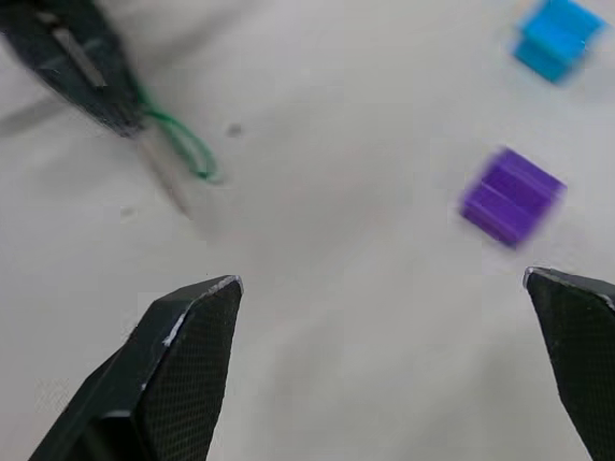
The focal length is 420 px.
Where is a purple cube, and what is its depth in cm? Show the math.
Position in the image: (512, 198)
Endpoints: (485, 232), (534, 166)
Size in the image = √((534 - 485)² + (232 - 166)²) = 82 px
Actual size ≈ 3.1 cm
Distance = focal length · actual size / size in the image = 420 · 3.1 / 82 = 15.9 cm
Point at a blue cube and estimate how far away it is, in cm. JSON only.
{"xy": [557, 34], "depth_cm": 20.1}
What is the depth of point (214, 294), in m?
0.08
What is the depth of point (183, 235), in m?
0.18
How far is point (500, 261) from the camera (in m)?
0.17
